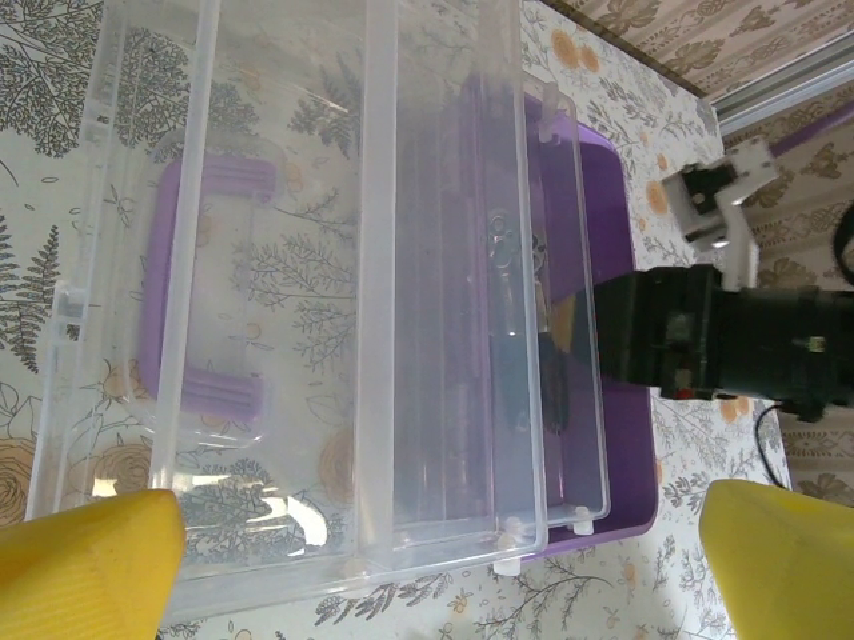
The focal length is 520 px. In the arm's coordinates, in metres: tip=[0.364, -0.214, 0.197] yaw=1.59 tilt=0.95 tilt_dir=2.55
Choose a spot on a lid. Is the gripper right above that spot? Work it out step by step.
Lid: pixel (295, 330)
Going straight down, the gripper lands at: (187, 489)
Error right in the image ~ 0.045 m
Error up in the image ~ 0.079 m
Image right, in the arm's axes = (cos(yaw), sin(yaw)) = (cos(1.59), sin(1.59)) = (-0.019, 1.000)
Image up, in the arm's axes = (-sin(yaw), cos(yaw)) = (-1.000, -0.019)
Move = error right * image right + error up * image up = 0.045 * (-0.019, 1.000) + 0.079 * (-1.000, -0.019) = (-0.080, 0.043) m
Target = tip + move = (0.364, -0.214) + (-0.080, 0.043) = (0.284, -0.171) m
Length of the move = sqrt((-0.080)**2 + 0.043**2) = 0.091 m
Lined up (within 0.02 m)? 0.091 >= 0.02, so no
